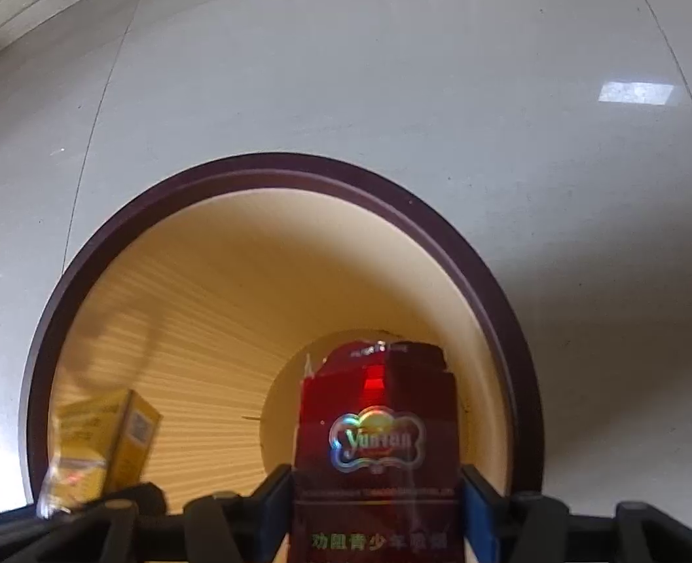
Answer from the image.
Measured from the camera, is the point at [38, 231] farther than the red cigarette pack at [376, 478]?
Yes
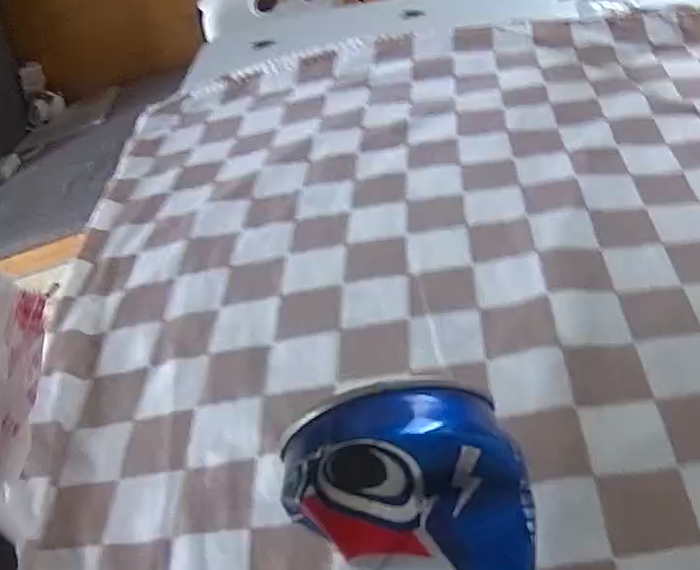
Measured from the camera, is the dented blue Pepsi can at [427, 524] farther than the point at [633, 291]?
No
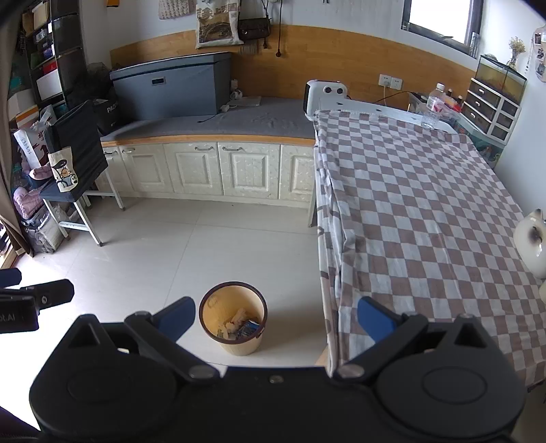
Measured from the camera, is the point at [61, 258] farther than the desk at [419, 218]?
Yes
